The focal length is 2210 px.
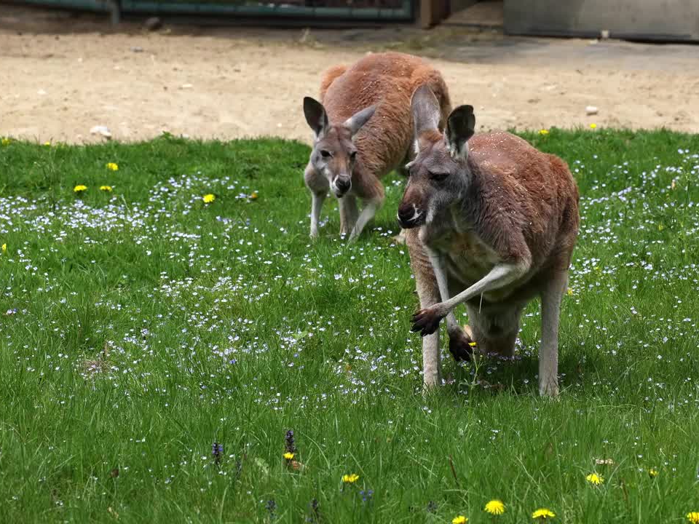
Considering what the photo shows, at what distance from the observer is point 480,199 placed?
8.70 m

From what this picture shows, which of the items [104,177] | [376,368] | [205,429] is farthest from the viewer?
[104,177]

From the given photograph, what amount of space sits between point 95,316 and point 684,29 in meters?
19.1

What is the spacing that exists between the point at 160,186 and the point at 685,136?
4.60 m

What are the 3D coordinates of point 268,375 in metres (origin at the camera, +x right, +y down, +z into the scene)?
(-0.34, 0.48, 9.30)

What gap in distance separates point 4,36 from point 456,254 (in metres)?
23.1

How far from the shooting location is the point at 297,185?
17.3 meters

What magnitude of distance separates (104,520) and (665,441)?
2.20 m

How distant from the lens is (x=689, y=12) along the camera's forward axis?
29019 mm

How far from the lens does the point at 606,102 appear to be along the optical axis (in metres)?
22.1

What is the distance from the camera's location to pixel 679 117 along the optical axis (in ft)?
68.7

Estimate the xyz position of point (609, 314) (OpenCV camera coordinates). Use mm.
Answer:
(1343, 269, 11420)

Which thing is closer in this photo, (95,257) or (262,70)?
(95,257)

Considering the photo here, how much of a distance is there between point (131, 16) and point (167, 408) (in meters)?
26.8

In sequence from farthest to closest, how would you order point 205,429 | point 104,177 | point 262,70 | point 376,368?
point 262,70 > point 104,177 > point 376,368 > point 205,429

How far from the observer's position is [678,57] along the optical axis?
27330mm

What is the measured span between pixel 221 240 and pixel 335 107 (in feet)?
7.66

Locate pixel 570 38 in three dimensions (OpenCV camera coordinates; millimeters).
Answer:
(3117, -3148, 31139)

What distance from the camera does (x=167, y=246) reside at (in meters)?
13.6

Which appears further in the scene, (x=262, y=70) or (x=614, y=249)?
(x=262, y=70)

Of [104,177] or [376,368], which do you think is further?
[104,177]

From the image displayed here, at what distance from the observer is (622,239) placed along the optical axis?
13.8m

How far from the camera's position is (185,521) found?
20.4 ft
